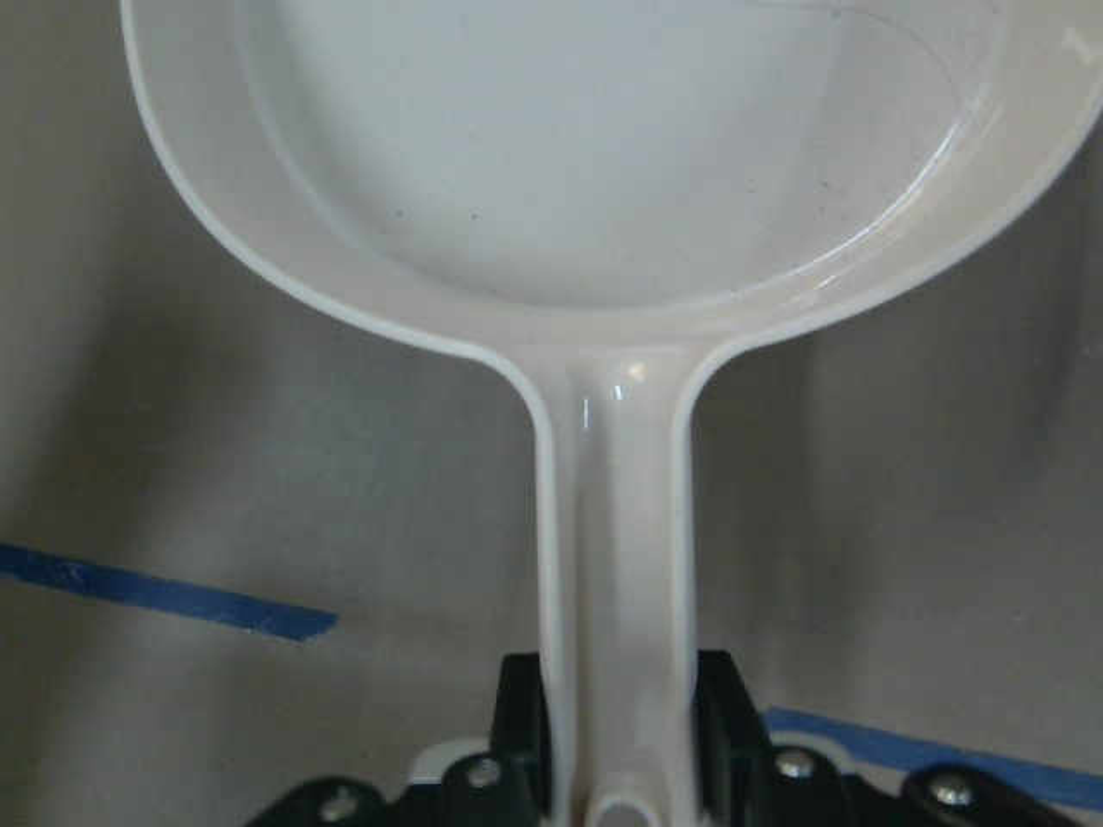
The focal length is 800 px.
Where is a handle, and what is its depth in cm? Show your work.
Location: (610, 409)
Edge pixels: (539, 589), (691, 587)
Span in the image = sqrt((691 - 539)**2 + (589 - 587)**2) = 152 px
Real span ~ 2.9 cm
Depth = focal length * real span / span in the image = 800 * 2.9 / 152 = 15.3 cm
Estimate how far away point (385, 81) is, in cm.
22.5
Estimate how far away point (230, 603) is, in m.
0.252
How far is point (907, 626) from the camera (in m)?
0.235
